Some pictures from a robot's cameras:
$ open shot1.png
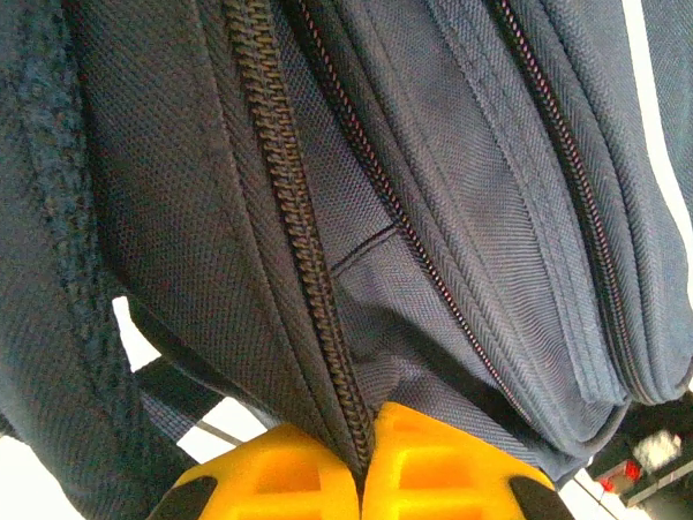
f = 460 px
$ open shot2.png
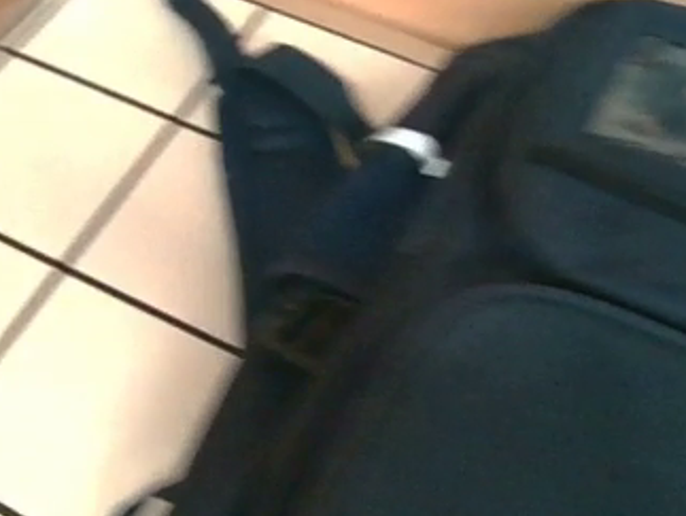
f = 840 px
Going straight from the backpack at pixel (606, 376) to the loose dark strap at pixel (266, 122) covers 8.1 inches.
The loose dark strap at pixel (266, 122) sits 15.3 inches from the camera.
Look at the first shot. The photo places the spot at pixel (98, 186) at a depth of 2.8 inches.
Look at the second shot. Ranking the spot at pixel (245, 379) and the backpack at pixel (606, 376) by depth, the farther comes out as the spot at pixel (245, 379).
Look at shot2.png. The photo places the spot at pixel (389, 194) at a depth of 13.0 inches.
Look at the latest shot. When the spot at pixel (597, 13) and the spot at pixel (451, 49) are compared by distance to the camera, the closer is the spot at pixel (597, 13).
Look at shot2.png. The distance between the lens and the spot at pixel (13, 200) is 14.5 inches.
